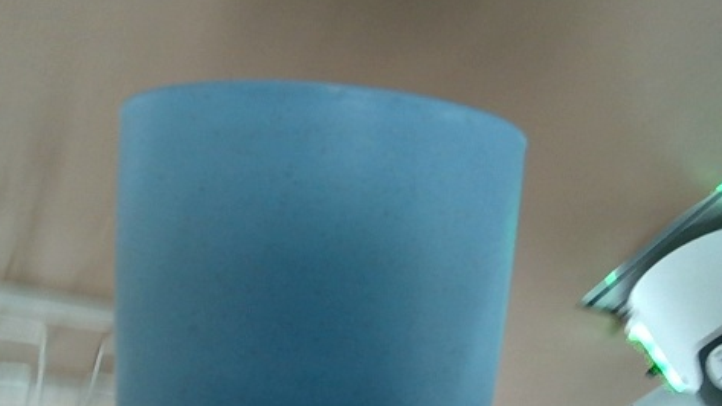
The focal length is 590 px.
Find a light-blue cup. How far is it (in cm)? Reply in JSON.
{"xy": [313, 348], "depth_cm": 8.7}
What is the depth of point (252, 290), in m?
0.085
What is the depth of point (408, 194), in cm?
8.5
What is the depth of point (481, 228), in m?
0.094
